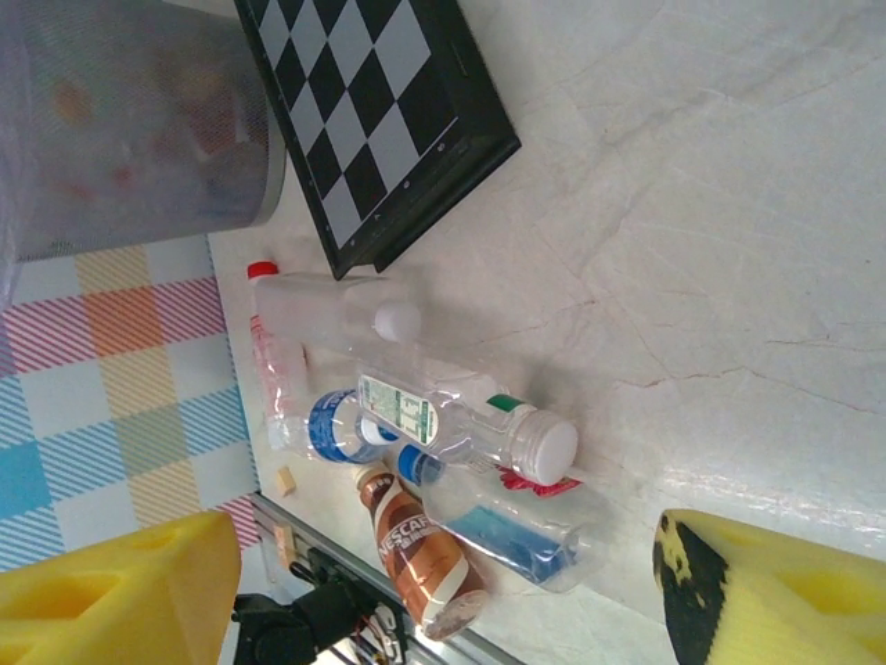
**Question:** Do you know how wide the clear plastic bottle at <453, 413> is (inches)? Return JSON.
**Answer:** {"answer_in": 2.3}

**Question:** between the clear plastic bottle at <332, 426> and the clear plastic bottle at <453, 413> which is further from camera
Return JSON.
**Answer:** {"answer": "clear plastic bottle at <332, 426>"}

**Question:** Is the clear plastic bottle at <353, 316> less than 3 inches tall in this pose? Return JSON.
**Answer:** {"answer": true}

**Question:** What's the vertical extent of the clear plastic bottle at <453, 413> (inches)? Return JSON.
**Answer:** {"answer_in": 2.4}

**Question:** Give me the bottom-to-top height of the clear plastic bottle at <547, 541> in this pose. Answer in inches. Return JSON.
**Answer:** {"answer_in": 2.2}

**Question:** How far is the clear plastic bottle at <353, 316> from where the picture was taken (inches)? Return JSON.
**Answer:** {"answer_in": 15.8}

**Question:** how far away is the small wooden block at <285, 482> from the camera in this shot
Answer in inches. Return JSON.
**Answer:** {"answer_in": 27.9}

